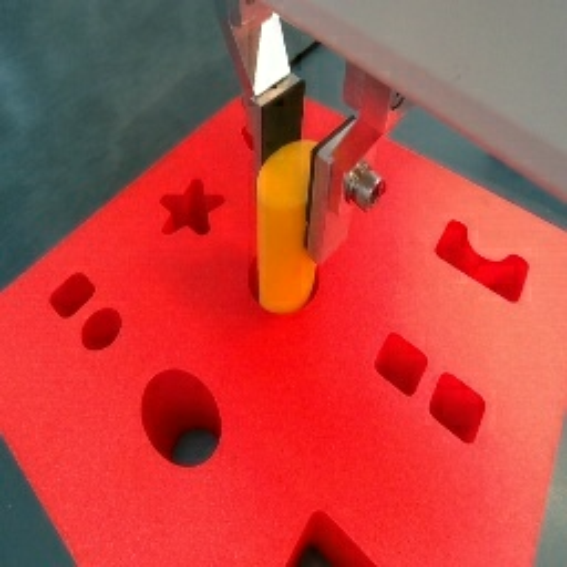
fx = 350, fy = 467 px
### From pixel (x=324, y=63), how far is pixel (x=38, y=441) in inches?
14.7

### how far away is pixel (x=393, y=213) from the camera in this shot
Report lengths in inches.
7.6

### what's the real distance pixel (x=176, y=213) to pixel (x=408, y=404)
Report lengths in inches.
5.9

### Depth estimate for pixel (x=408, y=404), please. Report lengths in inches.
5.5

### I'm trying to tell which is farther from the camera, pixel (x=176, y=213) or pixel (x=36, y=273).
pixel (x=176, y=213)

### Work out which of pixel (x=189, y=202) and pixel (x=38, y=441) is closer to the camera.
pixel (x=38, y=441)

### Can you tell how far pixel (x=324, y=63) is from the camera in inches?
15.3

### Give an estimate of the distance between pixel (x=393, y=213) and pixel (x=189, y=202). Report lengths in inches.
4.7

